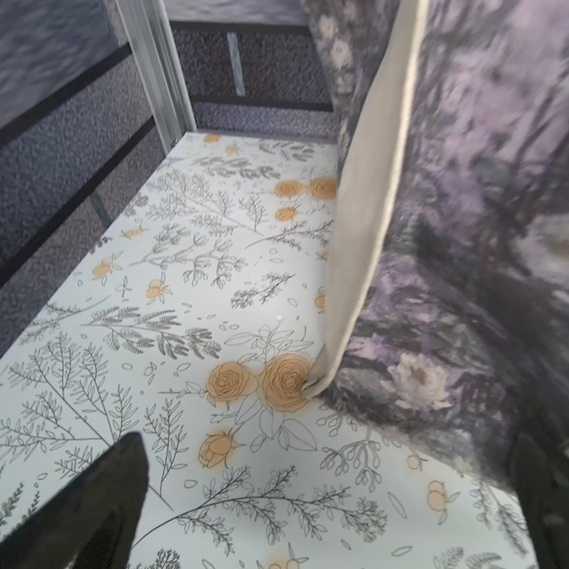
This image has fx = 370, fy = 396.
1. What is the two-direction offset between the gripper axis and the tote near (565, 162), in cm?
right: 8.8; up: 4.8
2. How deep is the tote near (565, 162) relative to the fingertips, in the gripper's pointing direction, in cm? Number only.
7.2
